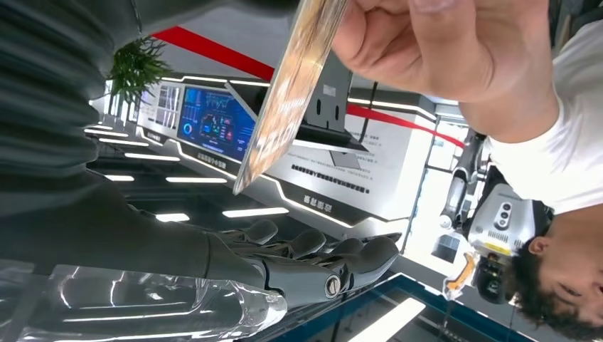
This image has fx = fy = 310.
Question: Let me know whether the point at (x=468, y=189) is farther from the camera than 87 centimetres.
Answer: yes

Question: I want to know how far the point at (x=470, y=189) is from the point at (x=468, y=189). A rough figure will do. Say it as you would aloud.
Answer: four centimetres

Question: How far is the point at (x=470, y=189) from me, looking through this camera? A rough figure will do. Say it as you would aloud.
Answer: one hundred seventy-eight centimetres

